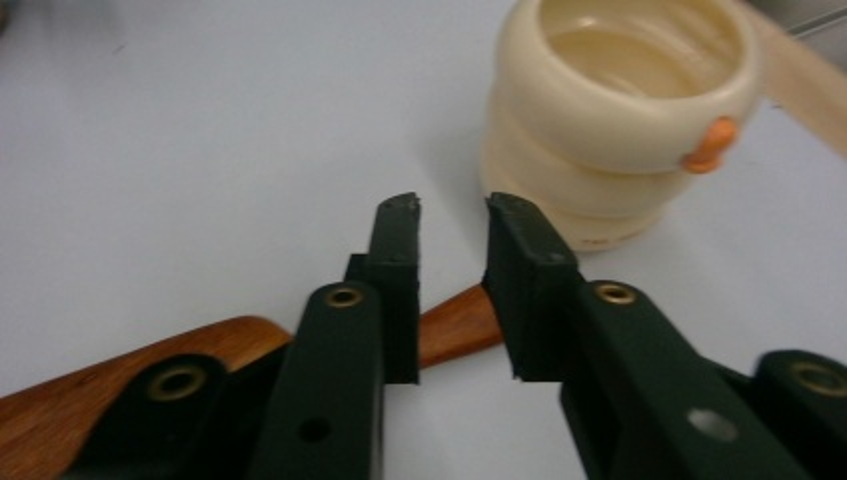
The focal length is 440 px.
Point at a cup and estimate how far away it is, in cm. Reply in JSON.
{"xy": [608, 121], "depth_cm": 14.9}
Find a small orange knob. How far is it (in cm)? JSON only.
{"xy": [710, 145], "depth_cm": 15.0}
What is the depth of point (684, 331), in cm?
21.1
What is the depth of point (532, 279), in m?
0.08
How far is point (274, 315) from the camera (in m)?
0.21
